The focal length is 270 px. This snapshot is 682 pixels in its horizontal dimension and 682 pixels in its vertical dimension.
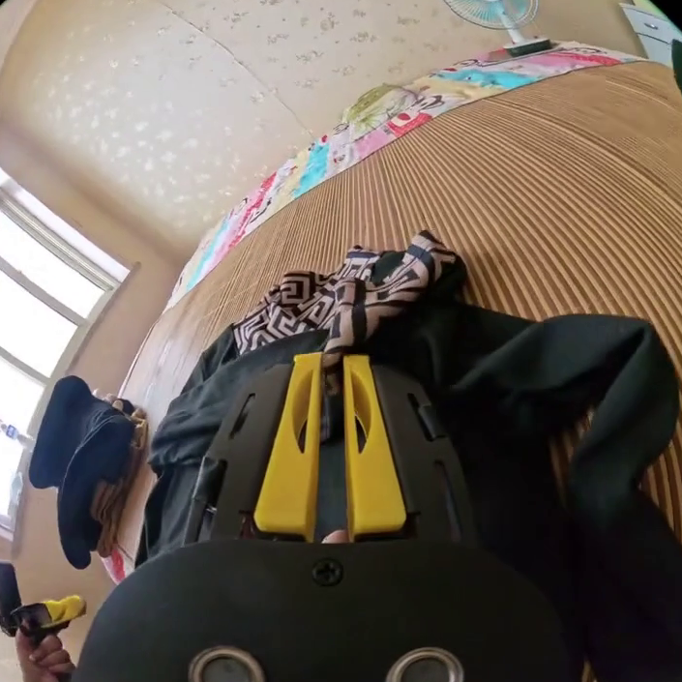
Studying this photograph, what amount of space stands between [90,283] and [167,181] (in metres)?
1.01

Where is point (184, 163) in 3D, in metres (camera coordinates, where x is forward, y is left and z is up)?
(1.300, 0.936, 1.106)

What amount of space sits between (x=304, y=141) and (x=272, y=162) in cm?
21.8

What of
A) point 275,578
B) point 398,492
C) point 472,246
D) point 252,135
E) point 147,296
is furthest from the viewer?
point 147,296

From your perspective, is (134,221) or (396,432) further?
(134,221)

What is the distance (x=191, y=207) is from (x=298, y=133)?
34.39 inches

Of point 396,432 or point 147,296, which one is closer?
point 396,432

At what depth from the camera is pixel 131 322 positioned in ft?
5.02

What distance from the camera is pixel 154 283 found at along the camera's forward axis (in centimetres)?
171.9

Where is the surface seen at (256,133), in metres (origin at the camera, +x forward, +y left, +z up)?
(1.190, 0.436, 1.129)

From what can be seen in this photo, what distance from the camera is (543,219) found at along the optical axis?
0.22 metres

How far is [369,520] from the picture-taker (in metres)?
0.06

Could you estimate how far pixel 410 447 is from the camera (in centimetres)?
7.5

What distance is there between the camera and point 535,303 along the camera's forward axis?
0.18 metres

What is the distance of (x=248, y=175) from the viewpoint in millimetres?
1384

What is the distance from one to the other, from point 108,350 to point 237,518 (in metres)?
1.99

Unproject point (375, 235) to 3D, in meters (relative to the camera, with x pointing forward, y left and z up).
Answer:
(0.375, -0.051, 0.152)

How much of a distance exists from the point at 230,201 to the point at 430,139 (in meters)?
1.44

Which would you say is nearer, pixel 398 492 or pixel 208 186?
pixel 398 492

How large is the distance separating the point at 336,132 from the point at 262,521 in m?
1.46

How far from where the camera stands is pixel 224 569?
3.9 centimetres

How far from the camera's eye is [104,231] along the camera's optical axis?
1.49 meters

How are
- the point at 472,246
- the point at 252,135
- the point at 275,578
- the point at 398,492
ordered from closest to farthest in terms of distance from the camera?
the point at 275,578, the point at 398,492, the point at 472,246, the point at 252,135
